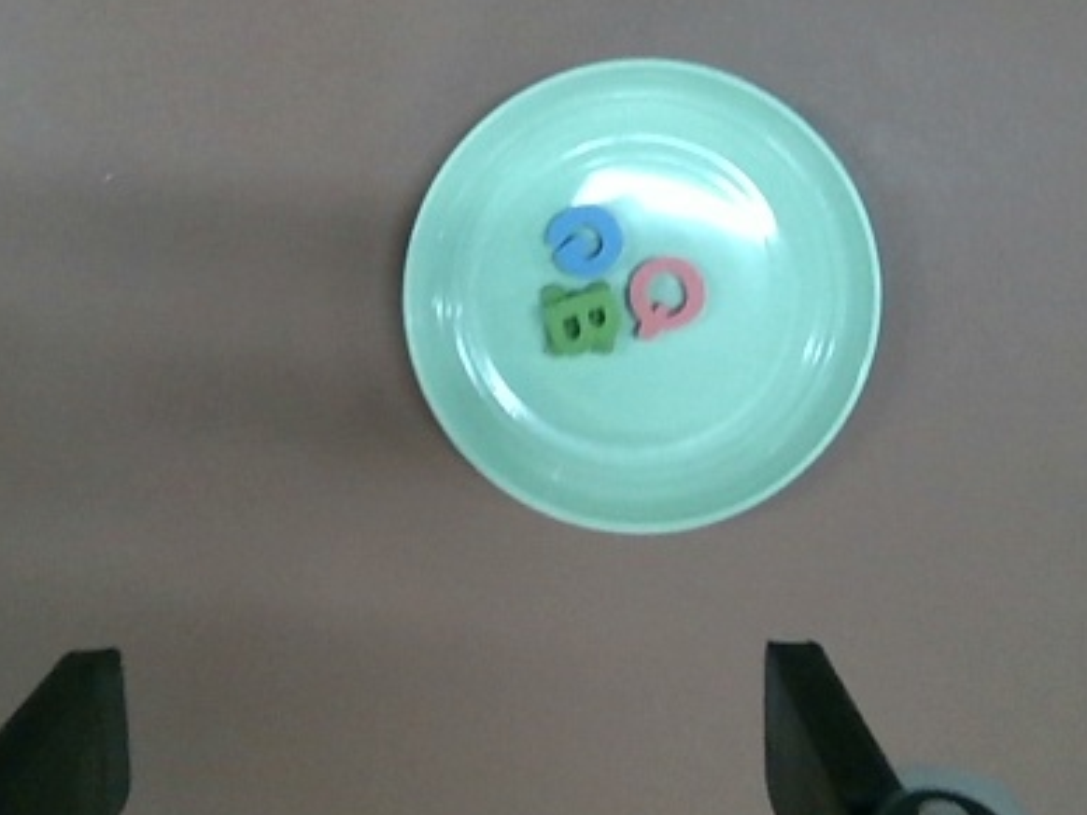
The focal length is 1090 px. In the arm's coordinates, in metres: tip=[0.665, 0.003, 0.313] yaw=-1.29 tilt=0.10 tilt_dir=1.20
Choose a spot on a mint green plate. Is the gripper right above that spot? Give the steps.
Mint green plate: at (631, 410)
Spot straight below the gripper: (542, 364)
Gap right in the picture ≈ 0.039 m
Gap up in the picture ≈ -0.020 m
Picture right, in the arm's axes = (cos(yaw), sin(yaw)) = (cos(-1.29), sin(-1.29)) = (0.277, -0.961)
Picture up, in the arm's axes = (-sin(yaw), cos(yaw)) = (0.961, 0.277)
Move = gap right × picture right + gap up × picture up = 0.039 × (0.277, -0.961) + (-0.020) × (0.961, 0.277) = (-0.008, -0.043) m
New position = tip + move = (0.665, 0.003) + (-0.008, -0.043) = (0.657, -0.040) m
Distance to move = √((-0.008)² + (-0.043)²) = 0.044 m
Lined up (within 0.02 m)? 0.044 ≥ 0.02, so no
